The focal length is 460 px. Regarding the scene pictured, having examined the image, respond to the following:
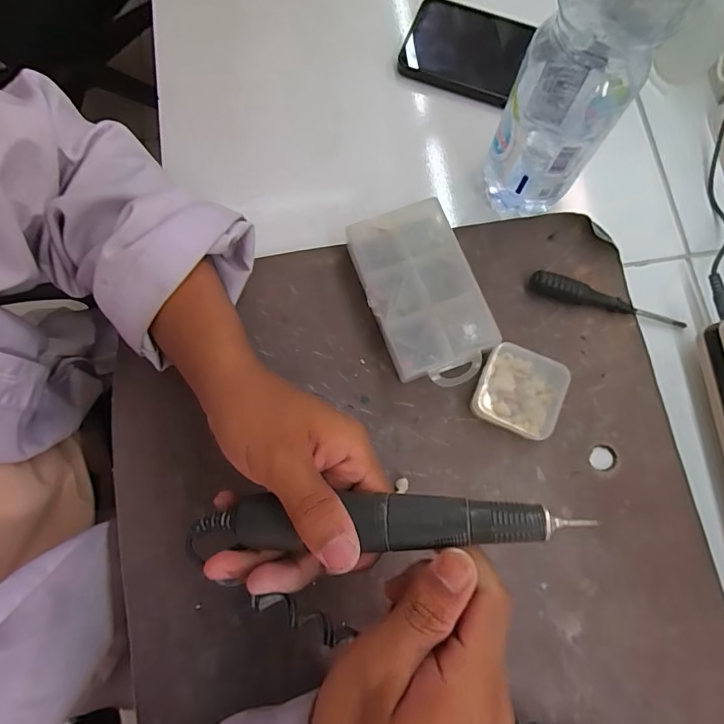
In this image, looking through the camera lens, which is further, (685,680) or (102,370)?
(102,370)

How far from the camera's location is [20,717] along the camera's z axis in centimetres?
26.7

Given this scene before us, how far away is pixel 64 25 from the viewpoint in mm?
1142

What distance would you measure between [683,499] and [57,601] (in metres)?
0.43

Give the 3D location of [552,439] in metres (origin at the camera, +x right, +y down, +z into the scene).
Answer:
(0.135, 0.055, 0.324)

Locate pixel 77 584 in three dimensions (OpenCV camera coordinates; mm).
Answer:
(-203, 159, 329)

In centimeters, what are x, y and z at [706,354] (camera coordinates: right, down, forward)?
(24.3, -0.5, 32.5)

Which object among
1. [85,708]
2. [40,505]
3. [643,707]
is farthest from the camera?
[85,708]

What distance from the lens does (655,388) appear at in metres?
0.33

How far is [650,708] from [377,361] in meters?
0.28

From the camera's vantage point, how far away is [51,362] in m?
0.47

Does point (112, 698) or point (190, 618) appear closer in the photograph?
point (190, 618)

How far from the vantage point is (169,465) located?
32.3cm

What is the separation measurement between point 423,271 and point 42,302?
1.411 ft

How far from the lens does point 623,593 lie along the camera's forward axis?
0.986ft

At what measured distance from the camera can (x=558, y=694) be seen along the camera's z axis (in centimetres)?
28.6

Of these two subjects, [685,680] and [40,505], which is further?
[40,505]

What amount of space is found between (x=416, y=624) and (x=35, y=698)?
25.8 centimetres

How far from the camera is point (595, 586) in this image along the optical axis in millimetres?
302

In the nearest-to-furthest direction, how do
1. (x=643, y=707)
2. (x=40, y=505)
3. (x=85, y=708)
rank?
(x=643, y=707), (x=40, y=505), (x=85, y=708)

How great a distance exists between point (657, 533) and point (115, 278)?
14.97 inches

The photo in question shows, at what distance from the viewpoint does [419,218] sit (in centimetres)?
32.8

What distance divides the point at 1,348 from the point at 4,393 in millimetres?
28
